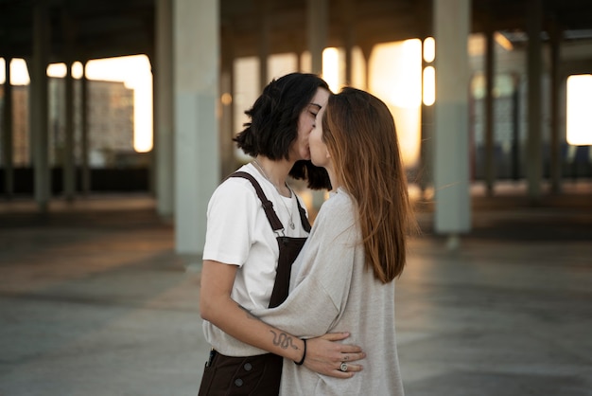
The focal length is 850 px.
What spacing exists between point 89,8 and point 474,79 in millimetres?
41705

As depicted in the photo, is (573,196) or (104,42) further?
(104,42)

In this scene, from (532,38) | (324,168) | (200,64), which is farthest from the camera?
(532,38)

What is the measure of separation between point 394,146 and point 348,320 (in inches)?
20.2

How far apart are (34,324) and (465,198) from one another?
8.31 meters

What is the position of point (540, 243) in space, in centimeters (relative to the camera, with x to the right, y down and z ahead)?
(405, 74, 1400)

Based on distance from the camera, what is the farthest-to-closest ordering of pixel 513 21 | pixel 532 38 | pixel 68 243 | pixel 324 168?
1. pixel 513 21
2. pixel 532 38
3. pixel 68 243
4. pixel 324 168

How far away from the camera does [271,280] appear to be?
2.60 metres

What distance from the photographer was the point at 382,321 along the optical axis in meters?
2.44

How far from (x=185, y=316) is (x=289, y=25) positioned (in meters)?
31.2

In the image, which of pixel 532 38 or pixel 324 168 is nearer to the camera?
pixel 324 168

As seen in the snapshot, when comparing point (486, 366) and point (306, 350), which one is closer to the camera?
point (306, 350)

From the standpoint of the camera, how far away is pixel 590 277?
9961 millimetres

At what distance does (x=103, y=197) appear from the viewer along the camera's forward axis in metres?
37.8

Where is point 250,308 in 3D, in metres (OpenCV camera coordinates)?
(-0.14, 0.34, 2.57)

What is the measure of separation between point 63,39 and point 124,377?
111 ft

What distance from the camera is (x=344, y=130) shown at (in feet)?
7.70

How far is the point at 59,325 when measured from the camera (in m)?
7.07

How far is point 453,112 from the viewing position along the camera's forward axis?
43.5ft

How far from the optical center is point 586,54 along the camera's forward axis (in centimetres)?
5216

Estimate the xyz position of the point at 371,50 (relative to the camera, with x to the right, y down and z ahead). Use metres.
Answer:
(3.70, -7.24, 41.62)

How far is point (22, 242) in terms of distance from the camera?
14688 millimetres

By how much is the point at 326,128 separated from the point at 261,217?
0.35 metres
